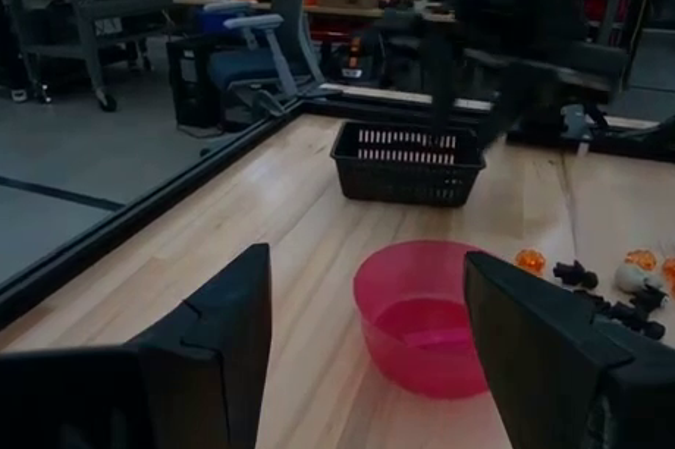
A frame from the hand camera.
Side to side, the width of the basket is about 14.5 centimeters.
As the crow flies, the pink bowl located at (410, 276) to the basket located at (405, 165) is 14.6 centimeters.
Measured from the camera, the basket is 47.6 centimeters away.
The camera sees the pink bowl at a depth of 36.2 centimeters.
